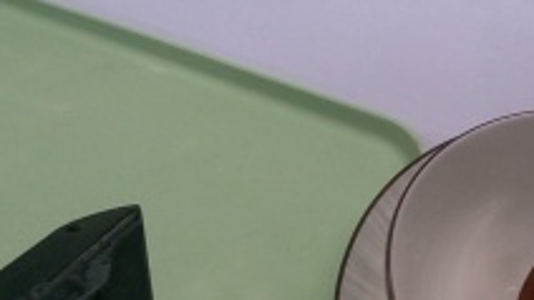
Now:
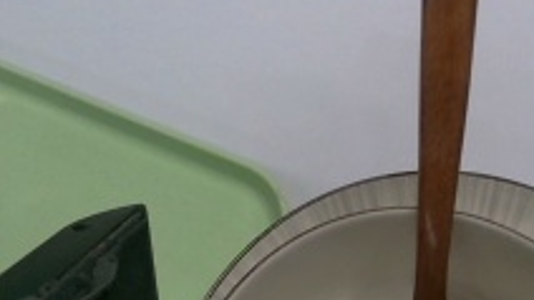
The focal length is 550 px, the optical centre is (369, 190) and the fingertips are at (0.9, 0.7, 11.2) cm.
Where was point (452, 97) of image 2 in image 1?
out of view
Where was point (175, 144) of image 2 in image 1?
[316, 102]
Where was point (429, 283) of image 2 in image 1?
out of view
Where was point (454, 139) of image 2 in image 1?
out of view
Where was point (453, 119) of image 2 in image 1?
out of view
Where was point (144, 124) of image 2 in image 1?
[289, 86]
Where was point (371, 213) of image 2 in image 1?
out of view
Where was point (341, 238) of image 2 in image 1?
[512, 132]
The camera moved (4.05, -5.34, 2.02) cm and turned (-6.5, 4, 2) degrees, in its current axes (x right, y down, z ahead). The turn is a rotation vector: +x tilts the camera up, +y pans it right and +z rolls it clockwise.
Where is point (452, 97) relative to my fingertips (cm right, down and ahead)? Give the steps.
In image 1: out of view, so can't triangulate
Depth ≈ 14.9 cm
Right of the camera = (x - centre x) * depth / focal length = (452 - 369) * 14.9 / 550 = 2.2 cm
Down from the camera = (y - centre y) * depth / focal length = (97 - 190) * 14.9 / 550 = -2.5 cm
From the fingertips = (right, down, depth) - fingertips = (2.2, -2.5, 14.9) - (0.9, 0.7, 11.2) = (1.3, -3.2, 3.7) cm
Between the fingers? no
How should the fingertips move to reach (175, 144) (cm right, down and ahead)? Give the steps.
In image 1: (316, 102)
Lens distortion: small
With the camera's turn undone = (316, 102) rotated by (6.5, -4, -2) degrees = (271, 38)
Parallax in y = 38 - 144 = -106 px
Pixels from centre = 38 - 190 = -152 px
Depth = (focal length * move down - pixels from centre * move ahead) / parallax = (550 * (-5.34) - (-152) * 2.02) / (-106) = (-2937 - (-307.04)) / (-106) = -2629.96 / (-106) = 24.8 cm
Right of the camera = (x - centre x) * depth / focal length = (175 - 369) * 24.8 / 550 = -8.7 cm
Down from the camera = (y - centre y) * depth / focal length = (144 - 190) * 24.8 / 550 = -2.1 cm
From the fingertips = (right, down, depth) - fingertips = (-8.7, -2.1, 24.8) - (0.9, 0.7, 11.2) = (-9.6, -2.8, 13.6) cm
Between the fingers? no
